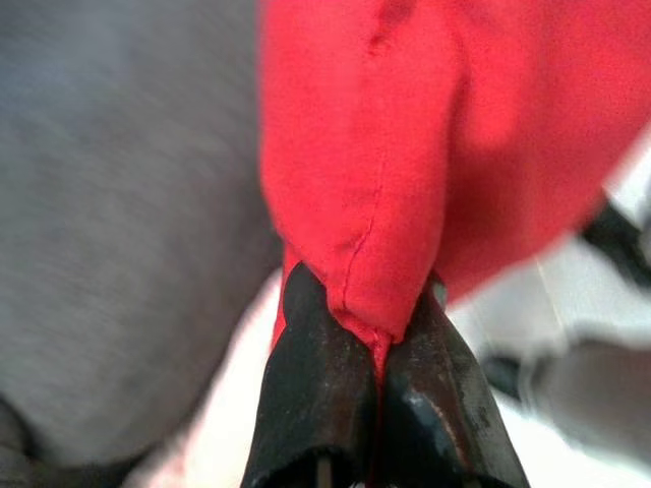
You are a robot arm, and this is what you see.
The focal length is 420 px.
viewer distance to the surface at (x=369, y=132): 62 millimeters
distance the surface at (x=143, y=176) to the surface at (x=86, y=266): 91 millimeters
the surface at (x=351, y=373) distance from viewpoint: 55 millimeters
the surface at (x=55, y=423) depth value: 357 millimeters
